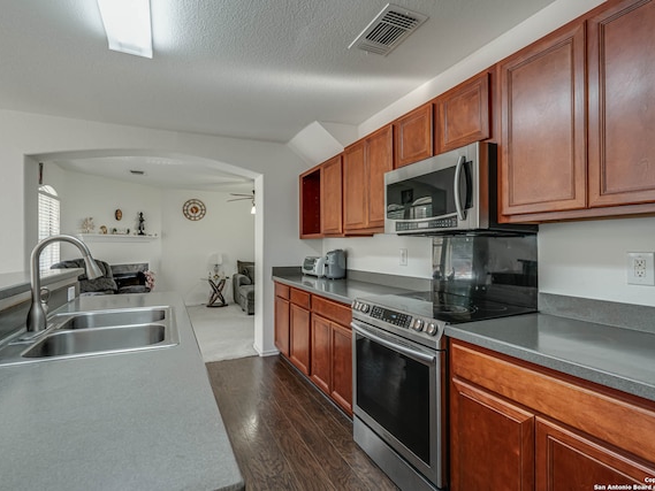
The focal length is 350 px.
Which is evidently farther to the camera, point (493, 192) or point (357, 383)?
point (357, 383)

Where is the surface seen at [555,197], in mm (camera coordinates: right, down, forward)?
(932, -198, 1455)

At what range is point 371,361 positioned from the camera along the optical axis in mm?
2057

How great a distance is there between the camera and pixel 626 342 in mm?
1288

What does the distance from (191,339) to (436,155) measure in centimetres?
158

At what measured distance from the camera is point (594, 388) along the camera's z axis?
1053mm

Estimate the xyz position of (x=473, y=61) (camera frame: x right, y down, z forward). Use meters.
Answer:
(0.92, -1.16, 2.24)

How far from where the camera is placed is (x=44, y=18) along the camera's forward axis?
1.82m

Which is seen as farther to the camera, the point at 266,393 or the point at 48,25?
the point at 266,393

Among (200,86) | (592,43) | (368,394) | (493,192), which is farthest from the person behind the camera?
(200,86)

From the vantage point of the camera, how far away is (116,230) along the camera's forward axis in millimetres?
6273

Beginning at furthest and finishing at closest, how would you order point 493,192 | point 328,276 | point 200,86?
1. point 328,276
2. point 200,86
3. point 493,192

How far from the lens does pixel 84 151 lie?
3309 mm

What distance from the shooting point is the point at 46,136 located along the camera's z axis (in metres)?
3.14

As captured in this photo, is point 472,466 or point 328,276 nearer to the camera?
point 472,466

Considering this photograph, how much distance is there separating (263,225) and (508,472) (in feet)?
10.4

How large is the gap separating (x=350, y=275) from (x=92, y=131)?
2802 millimetres

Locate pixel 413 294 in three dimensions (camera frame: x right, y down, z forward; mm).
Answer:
(580, 333, 2384)

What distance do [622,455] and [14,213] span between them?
4199 millimetres

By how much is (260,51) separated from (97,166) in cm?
434

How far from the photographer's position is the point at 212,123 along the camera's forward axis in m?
3.40

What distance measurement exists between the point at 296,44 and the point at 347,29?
0.32m

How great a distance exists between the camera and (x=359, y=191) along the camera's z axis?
288cm
